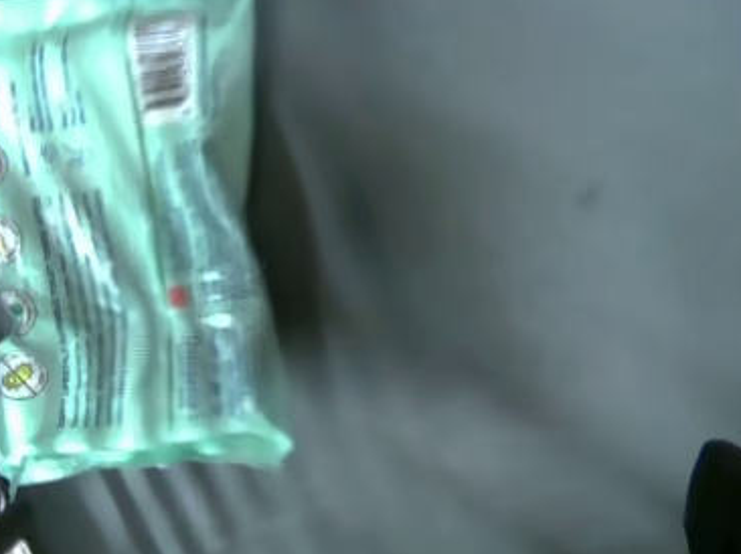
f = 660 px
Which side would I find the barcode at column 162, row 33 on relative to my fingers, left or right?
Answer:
left
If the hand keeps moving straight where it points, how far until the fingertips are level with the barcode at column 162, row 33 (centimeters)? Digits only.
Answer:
10.5
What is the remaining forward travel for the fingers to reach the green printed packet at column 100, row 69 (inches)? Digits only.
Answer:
3.8
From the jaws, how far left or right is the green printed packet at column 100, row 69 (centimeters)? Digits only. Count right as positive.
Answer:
-5.8
